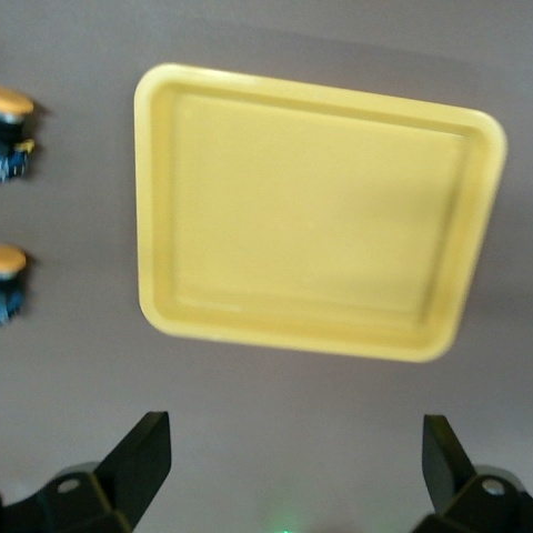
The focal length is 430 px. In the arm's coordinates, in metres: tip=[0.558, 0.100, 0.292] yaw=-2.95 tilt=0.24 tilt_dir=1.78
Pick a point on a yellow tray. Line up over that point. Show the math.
Yellow tray: pixel (313, 215)
Going straight down, the gripper lands at: (314, 225)
Gap right in the picture ≈ 0.000 m
Gap up in the picture ≈ 0.010 m
Picture right, in the arm's axes = (cos(yaw), sin(yaw)) = (cos(-2.95), sin(-2.95)) = (-0.982, -0.190)
Picture up, in the arm's axes = (-sin(yaw), cos(yaw)) = (0.190, -0.982)
Move = gap right × picture right + gap up × picture up = 0.000 × (-0.982, -0.190) + 0.010 × (0.190, -0.982) = (0.002, -0.010) m
Target = tip + move = (0.558, 0.100) + (0.002, -0.010) = (0.560, 0.090) m
Distance to move = √(0.002² + (-0.010)²) = 0.010 m
Lined up to begin with (within 0.02 m)? 0.010 < 0.02, so yes
